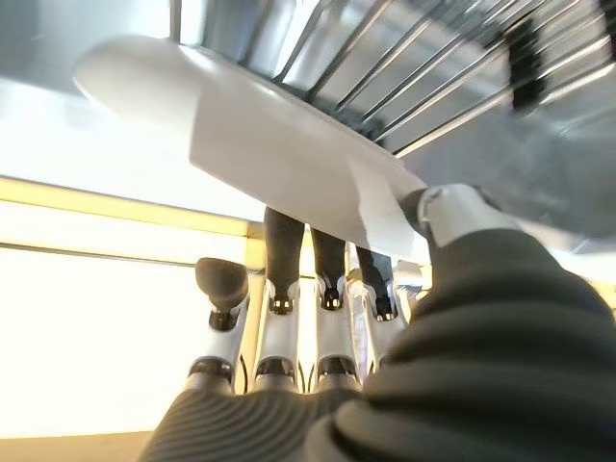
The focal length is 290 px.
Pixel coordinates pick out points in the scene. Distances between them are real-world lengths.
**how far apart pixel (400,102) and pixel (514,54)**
0.076 m

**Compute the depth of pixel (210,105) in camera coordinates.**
0.091 m

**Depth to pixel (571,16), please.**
0.139 m

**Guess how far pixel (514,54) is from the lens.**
0.163 m

